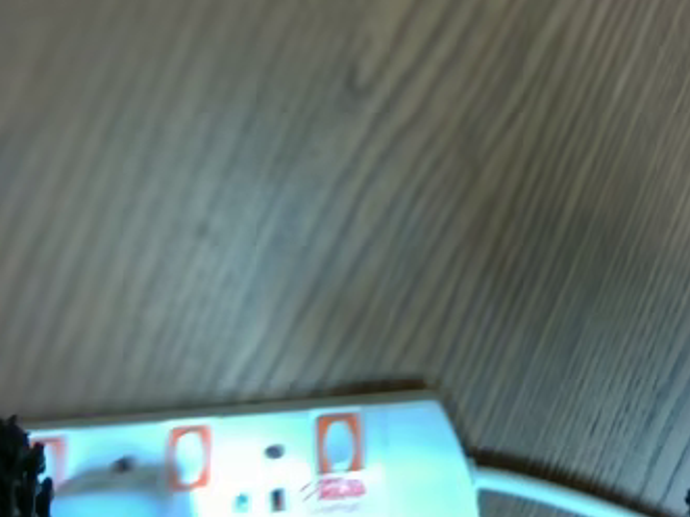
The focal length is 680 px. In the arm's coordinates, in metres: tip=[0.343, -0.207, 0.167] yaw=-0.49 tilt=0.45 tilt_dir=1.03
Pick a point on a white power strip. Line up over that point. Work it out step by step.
White power strip: at (286, 499)
Spot straight below the gripper: (376, 317)
Offset right in the picture ≈ -0.032 m
Offset up in the picture ≈ -0.061 m
Picture right, in the arm's axes = (cos(yaw), sin(yaw)) = (cos(-0.49), sin(-0.49)) = (0.882, -0.471)
Picture up, in the arm's axes = (-sin(yaw), cos(yaw)) = (0.471, 0.882)
Move = offset right × picture right + offset up × picture up = -0.032 × (0.882, -0.471) + (-0.061) × (0.471, 0.882) = (-0.057, -0.039) m
New position = tip + move = (0.343, -0.207) + (-0.057, -0.039) = (0.286, -0.246) m
Distance to move = √((-0.057)² + (-0.039)²) = 0.069 m
Already lined up (within 0.02 m)? 0.069 ≥ 0.02, so no
